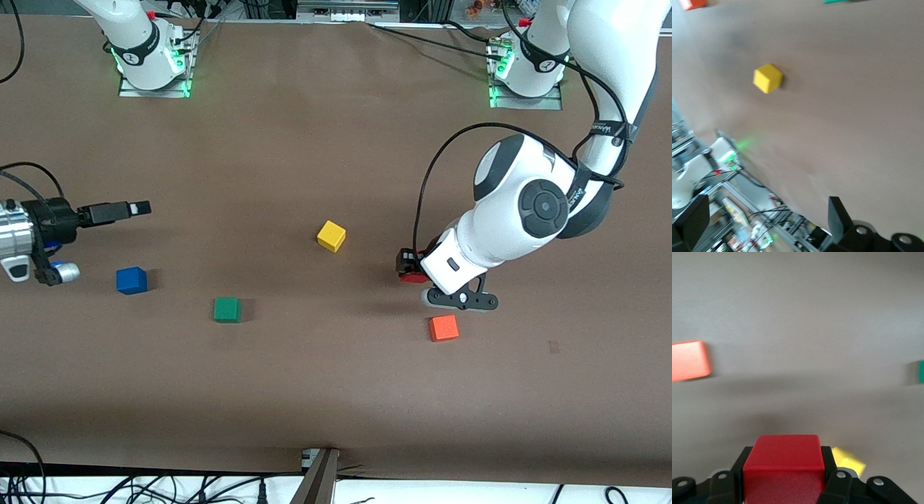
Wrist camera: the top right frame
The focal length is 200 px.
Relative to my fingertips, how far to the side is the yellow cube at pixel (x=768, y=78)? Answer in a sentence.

Measured sideways from the fingers, the position of the yellow cube at pixel (x=768, y=78) is 2.6 centimetres to the left.

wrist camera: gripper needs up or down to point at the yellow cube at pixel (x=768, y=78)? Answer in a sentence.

For the fingers to point right at the yellow cube at pixel (x=768, y=78), the wrist-cam view says move up.

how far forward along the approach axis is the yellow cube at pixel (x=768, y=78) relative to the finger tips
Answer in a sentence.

Counting only the direction the gripper points, the yellow cube at pixel (x=768, y=78) is ahead of the jaw tips by 35.2 centimetres.

